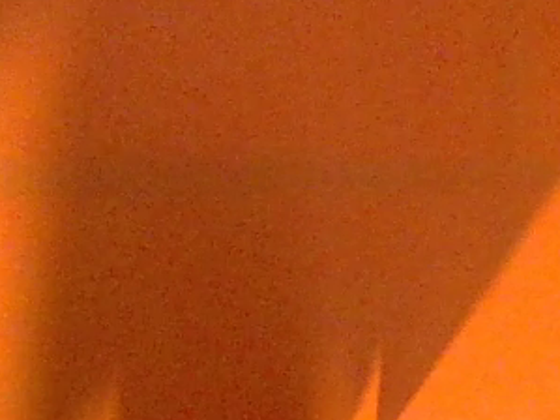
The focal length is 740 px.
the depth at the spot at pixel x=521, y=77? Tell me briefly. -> The depth of the spot at pixel x=521, y=77 is 10.6 cm.
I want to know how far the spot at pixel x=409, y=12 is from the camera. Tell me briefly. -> The camera is separated from the spot at pixel x=409, y=12 by 9.6 cm.
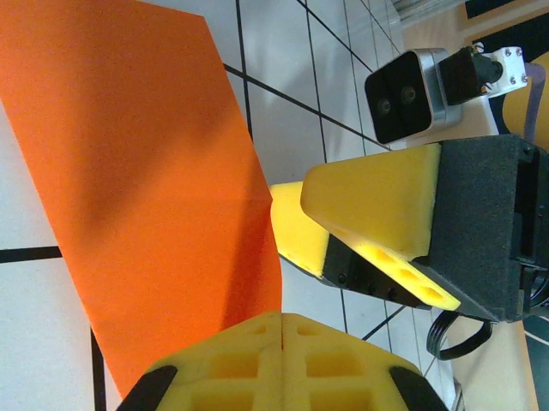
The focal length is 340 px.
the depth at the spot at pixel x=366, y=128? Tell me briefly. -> The depth of the spot at pixel x=366, y=128 is 39.1 cm.
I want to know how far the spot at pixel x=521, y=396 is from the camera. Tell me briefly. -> The camera is separated from the spot at pixel x=521, y=396 by 57.1 cm.
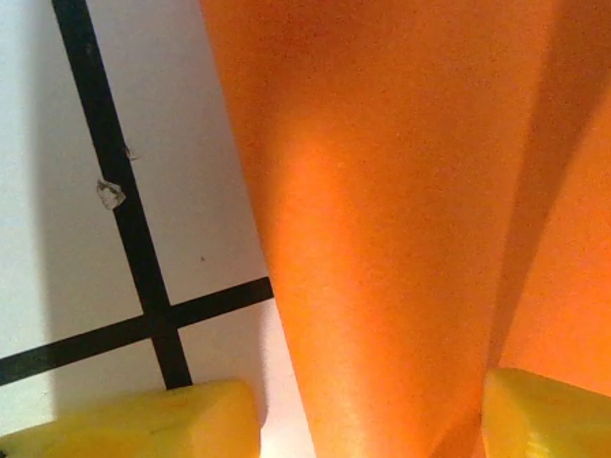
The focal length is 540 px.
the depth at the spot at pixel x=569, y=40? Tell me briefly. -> The depth of the spot at pixel x=569, y=40 is 9.1 cm.
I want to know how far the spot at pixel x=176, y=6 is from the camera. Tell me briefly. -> The camera is separated from the spot at pixel x=176, y=6 by 7.2 cm.
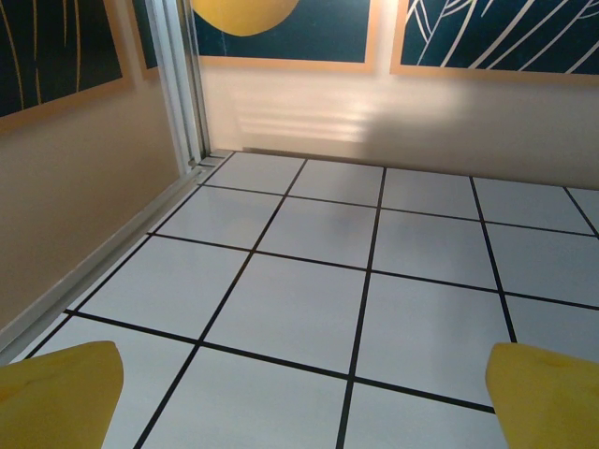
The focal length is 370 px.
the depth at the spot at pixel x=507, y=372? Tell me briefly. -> The depth of the spot at pixel x=507, y=372 is 8.6 cm.
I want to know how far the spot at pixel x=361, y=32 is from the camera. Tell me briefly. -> The camera is separated from the spot at pixel x=361, y=32 by 42.1 cm.
